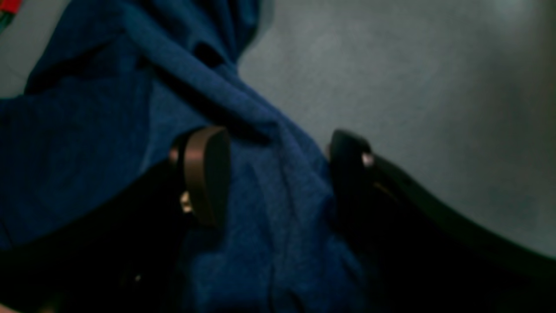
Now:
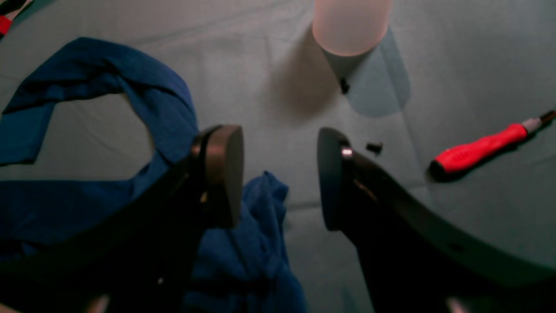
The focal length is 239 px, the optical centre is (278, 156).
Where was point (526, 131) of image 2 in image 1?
out of view
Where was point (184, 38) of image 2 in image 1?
out of view
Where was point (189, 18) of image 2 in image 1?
out of view
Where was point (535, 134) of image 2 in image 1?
out of view
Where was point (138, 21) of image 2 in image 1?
out of view
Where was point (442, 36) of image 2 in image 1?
out of view
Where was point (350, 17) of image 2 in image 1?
out of view
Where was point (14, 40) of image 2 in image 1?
[18, 23]
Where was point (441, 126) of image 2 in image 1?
out of view
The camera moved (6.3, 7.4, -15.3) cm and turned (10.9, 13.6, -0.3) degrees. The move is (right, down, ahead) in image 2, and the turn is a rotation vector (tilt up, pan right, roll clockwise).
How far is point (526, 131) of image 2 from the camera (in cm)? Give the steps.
Match in image 1: out of view, so can't triangulate
Estimated depth ≈ 21.0 cm
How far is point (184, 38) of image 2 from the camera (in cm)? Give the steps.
Match in image 1: out of view, so can't triangulate
Estimated depth ≈ 30.5 cm
